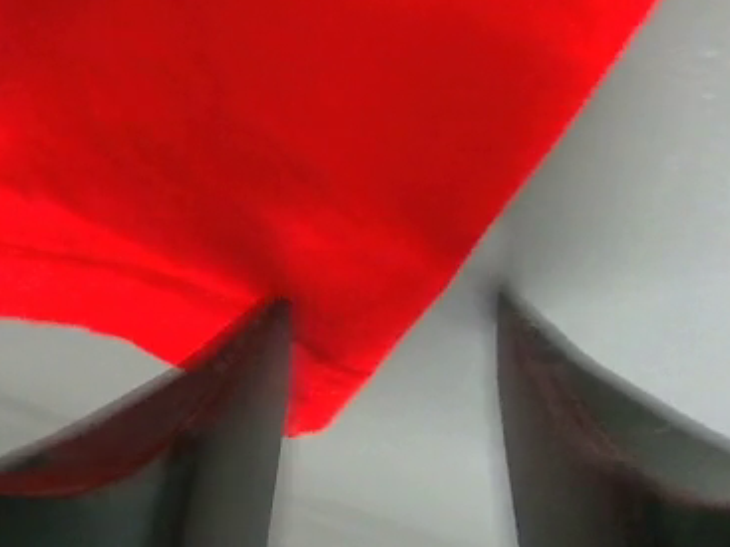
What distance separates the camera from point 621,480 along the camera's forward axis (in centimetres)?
6.8

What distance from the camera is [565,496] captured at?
89 millimetres

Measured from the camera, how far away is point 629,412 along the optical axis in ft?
0.295

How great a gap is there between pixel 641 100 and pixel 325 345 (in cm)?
7.6

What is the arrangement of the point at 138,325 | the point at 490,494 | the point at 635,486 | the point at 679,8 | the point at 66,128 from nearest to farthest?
1. the point at 635,486
2. the point at 679,8
3. the point at 66,128
4. the point at 138,325
5. the point at 490,494

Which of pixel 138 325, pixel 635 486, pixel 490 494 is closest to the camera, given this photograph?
pixel 635 486

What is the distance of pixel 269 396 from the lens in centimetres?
12.8

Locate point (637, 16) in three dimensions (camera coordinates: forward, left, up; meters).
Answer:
(0.099, -0.036, 0.034)

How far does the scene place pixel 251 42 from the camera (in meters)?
0.110

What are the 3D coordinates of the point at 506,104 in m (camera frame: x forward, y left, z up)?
(0.112, -0.021, 0.025)

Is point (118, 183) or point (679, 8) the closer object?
point (679, 8)

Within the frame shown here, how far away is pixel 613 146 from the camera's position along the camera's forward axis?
0.381ft

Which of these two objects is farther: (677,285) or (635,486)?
(677,285)

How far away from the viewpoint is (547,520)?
101 mm

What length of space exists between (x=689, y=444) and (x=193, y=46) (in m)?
0.083

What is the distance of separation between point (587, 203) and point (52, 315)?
3.95 inches

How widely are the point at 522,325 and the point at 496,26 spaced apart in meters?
0.048

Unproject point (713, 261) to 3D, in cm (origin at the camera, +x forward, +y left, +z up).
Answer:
(12.9, -5.9, 0.2)

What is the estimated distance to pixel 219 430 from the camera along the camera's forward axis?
9.4cm

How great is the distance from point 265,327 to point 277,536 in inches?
5.01

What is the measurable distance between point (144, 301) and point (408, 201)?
55 mm

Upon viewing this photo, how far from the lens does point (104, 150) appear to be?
123mm

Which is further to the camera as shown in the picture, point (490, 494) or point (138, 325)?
point (490, 494)
